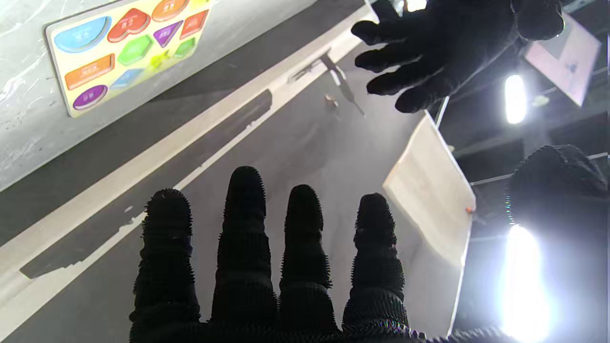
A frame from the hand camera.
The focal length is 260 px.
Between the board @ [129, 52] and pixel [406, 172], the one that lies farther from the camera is pixel [406, 172].
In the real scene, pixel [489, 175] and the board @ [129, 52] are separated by 4551 mm, point to point.
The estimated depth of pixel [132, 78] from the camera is 394 mm.
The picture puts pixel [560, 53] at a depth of 1078 mm.
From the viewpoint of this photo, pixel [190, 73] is 564 mm away.
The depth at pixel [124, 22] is 282 mm.
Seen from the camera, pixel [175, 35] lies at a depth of 388 mm.
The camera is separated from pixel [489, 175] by 3779 mm.
